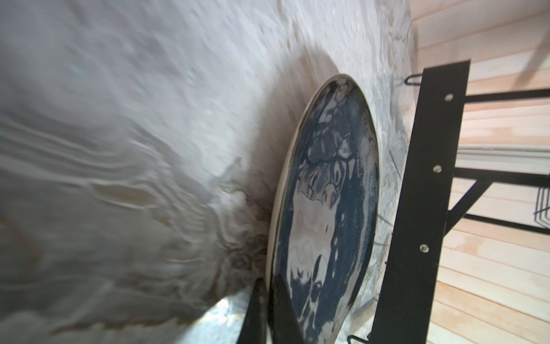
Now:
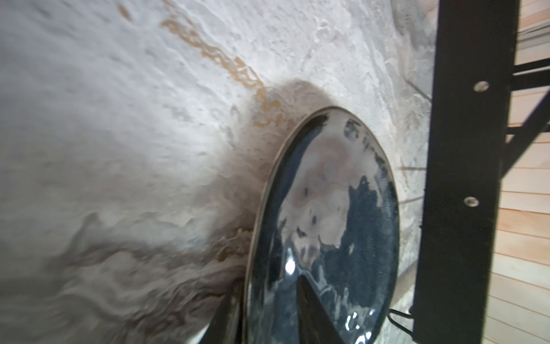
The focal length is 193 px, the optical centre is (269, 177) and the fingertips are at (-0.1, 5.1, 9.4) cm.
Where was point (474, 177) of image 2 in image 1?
[427, 231]
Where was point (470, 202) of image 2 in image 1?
[423, 249]
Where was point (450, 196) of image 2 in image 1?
[410, 242]
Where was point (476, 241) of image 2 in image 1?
[424, 279]
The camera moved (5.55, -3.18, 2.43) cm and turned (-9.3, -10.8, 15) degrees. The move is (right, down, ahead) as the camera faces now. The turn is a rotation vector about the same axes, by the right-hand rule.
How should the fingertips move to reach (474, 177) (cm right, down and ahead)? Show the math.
Match in image 1: (427, 231)
Lens distortion: small
Without the rotation = (427, 231) rotated by (9.3, 10.8, -15) degrees = (503, 151)
Parallax in x = 503 − 474 = 29 px
Pixels from centre = 503 − 269 = 234 px
Depth = (focal length × move right − pixels from centre × move ahead) / parallax = (193 × 5.55 − 234 × 2.43) / 29 = (1071.15 − 568.62) / 29 = 502.53 / 29 = 17.3 cm
Right of the camera = (x − centre x) × depth / focal length = (474 − 269) × 17.3 / 193 = 18.4 cm
Down from the camera = (y − centre y) × depth / focal length = (177 − 177) × 17.3 / 193 = 0.0 cm
Offset = (right, down, depth) − fingertips = (18.4, 0.0, 17.3) − (-0.1, 5.1, 9.4) = (18.5, -5.1, 7.9) cm
Between the fingers? no
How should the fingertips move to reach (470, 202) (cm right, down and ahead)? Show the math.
Match in image 1: (423, 249)
Lens distortion: small, but non-square pixels can throw off triangulation
Estimated depth ≈ 17.5 cm
Right of the camera ≈ 18.3 cm
Down from the camera ≈ 2.1 cm
Offset = (right, down, depth) − fingertips = (18.3, 2.1, 17.5) − (-0.1, 5.1, 9.4) = (18.4, -3.0, 8.1) cm
Between the fingers? no
